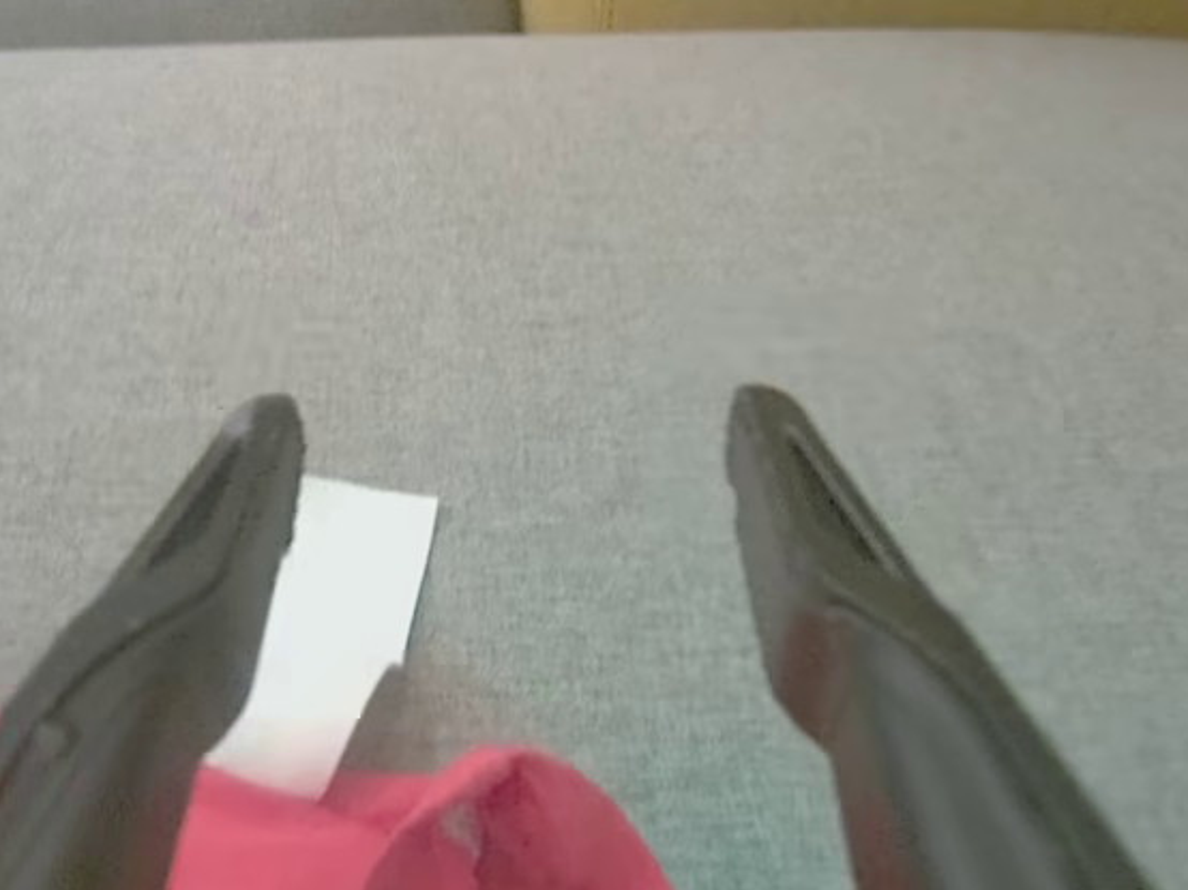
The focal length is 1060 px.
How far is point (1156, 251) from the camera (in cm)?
25.6
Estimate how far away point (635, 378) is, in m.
0.218
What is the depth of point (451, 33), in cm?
48.9
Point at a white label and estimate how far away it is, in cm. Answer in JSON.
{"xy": [359, 580], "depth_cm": 18.4}
